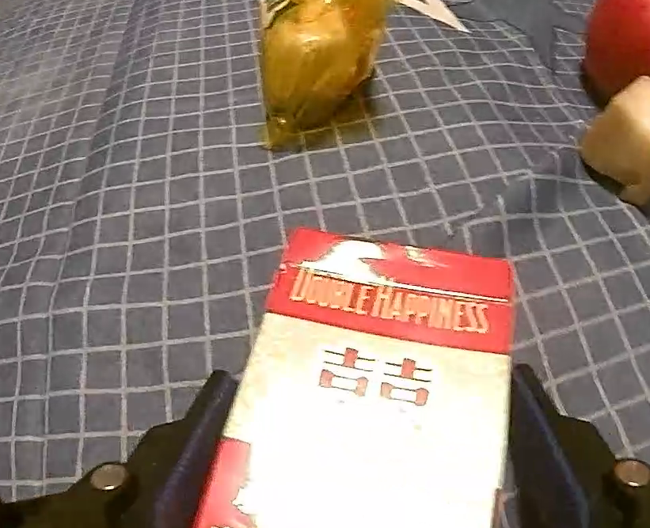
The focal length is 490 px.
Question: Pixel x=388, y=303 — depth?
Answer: 10.7 cm

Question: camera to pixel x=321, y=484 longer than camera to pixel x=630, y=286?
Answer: no

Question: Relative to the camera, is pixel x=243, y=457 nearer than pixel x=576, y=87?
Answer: yes

